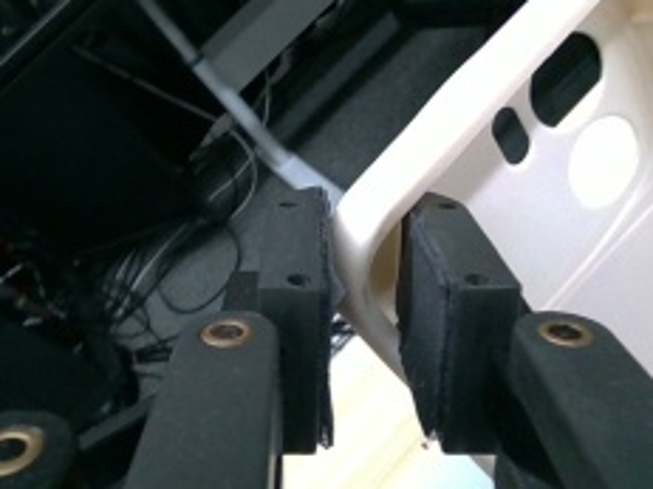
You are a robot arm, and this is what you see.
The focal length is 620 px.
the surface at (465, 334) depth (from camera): 8.0 cm
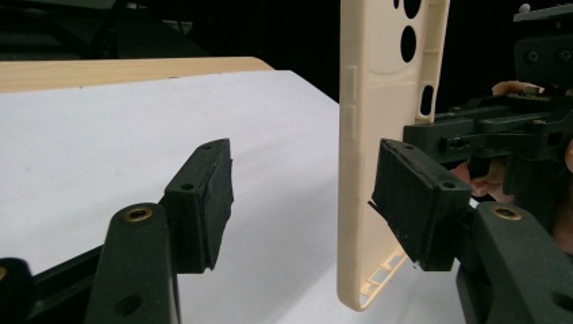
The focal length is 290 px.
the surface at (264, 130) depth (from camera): 40.7 cm
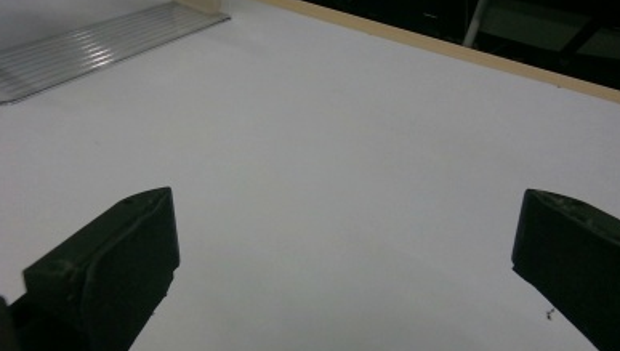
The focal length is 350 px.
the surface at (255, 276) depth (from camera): 17.6 cm
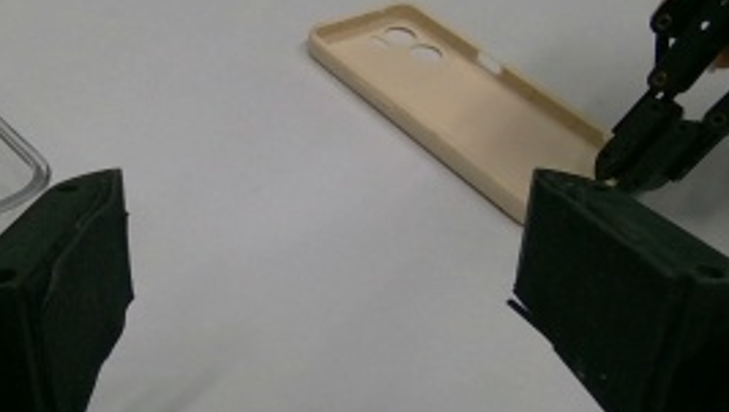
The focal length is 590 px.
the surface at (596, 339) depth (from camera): 9.0 cm
